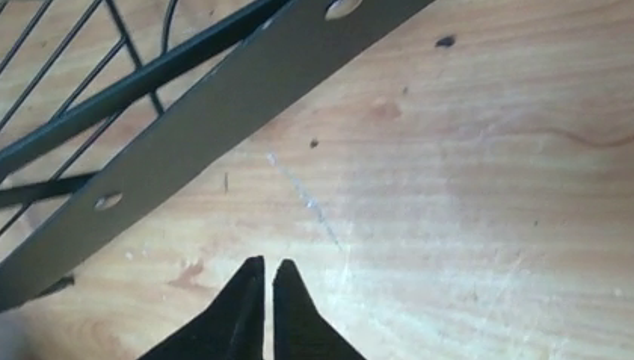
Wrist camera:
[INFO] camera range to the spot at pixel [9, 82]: 306 mm
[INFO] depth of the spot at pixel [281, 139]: 218 mm
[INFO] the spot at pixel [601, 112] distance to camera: 160 mm
